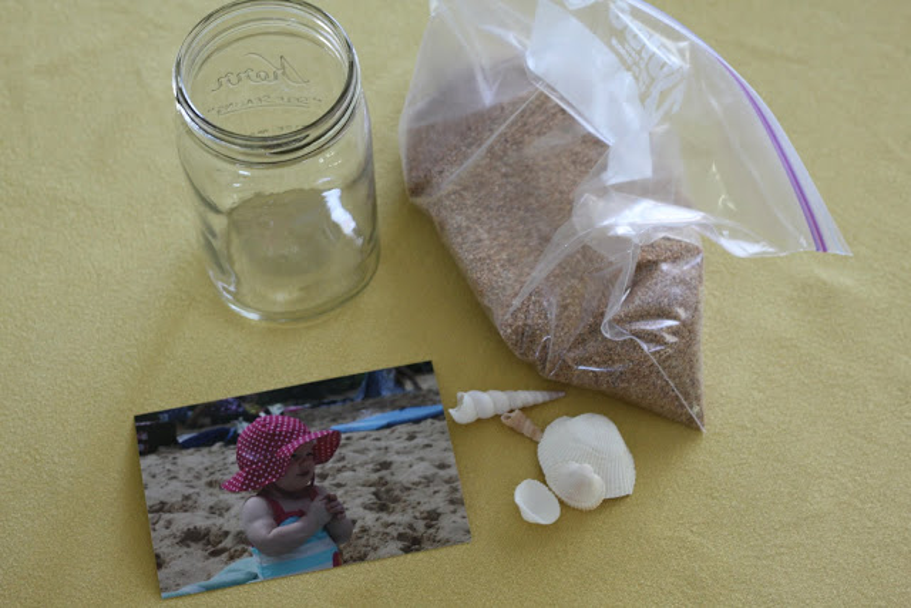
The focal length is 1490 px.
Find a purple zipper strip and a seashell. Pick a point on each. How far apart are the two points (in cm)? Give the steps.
Purple zipper strip: at (783, 163), depth ≈ 72.7 cm
Seashell: at (496, 403), depth ≈ 76.8 cm
Offset in the image plane ≈ 18.4 cm
Depth offset = 76.8 - 72.7 = 4.1 cm
Distance = √(offset in the image plane² + depth offset²) = √(18.4² + 4.1²) = 18.9 cm
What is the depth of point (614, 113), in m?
0.760
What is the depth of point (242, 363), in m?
0.783
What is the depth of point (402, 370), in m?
0.783
